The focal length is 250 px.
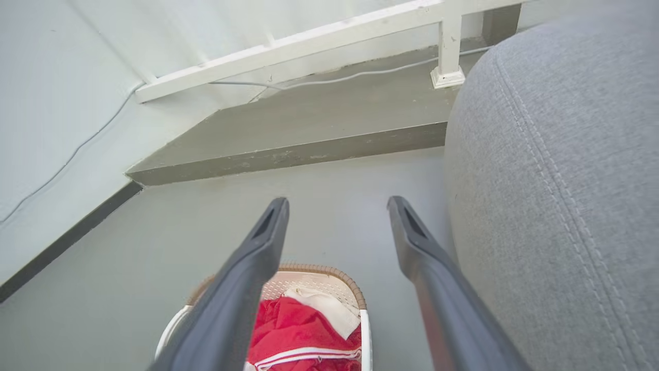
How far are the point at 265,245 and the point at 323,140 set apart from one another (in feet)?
1.824

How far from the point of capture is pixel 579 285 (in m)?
0.130

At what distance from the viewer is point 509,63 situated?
9.29 inches

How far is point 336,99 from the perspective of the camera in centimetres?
71.1

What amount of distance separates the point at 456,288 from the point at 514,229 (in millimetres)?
155

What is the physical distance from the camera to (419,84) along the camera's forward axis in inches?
25.26

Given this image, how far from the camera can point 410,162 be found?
592 millimetres

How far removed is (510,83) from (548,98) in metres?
0.042

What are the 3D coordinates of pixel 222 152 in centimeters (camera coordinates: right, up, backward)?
(-30.8, 9.0, -72.1)

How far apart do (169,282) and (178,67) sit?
0.613m

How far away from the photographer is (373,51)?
0.780m

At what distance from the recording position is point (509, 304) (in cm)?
17.9

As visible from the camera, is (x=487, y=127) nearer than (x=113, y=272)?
Yes

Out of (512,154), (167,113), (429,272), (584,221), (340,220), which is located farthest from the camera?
(167,113)

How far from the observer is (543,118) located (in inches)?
7.33

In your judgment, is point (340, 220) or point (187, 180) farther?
point (187, 180)

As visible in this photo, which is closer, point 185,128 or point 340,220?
point 340,220

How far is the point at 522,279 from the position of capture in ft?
0.548

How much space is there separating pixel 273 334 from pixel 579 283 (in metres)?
0.379

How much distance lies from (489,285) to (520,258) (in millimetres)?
55

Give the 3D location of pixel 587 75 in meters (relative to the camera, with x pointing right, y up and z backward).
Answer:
(0.192, 0.081, -0.179)

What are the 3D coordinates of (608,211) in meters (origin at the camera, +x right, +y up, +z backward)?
(0.155, -0.015, -0.133)

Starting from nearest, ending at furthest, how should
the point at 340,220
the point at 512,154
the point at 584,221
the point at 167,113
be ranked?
the point at 584,221, the point at 512,154, the point at 340,220, the point at 167,113
